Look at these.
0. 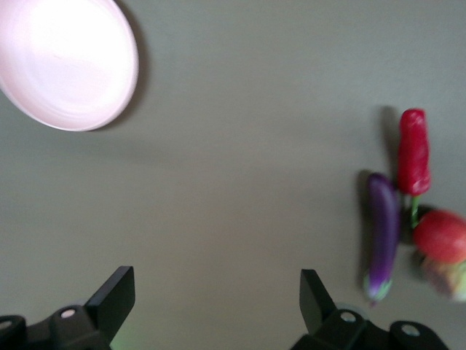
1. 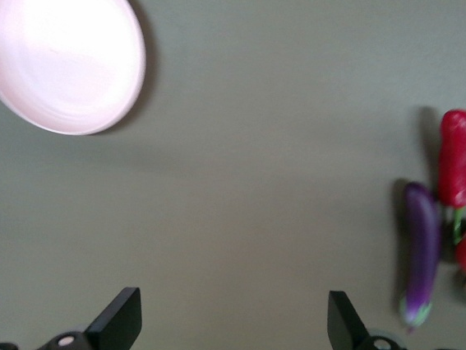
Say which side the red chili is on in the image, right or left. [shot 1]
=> Right
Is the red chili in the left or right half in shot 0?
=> Right
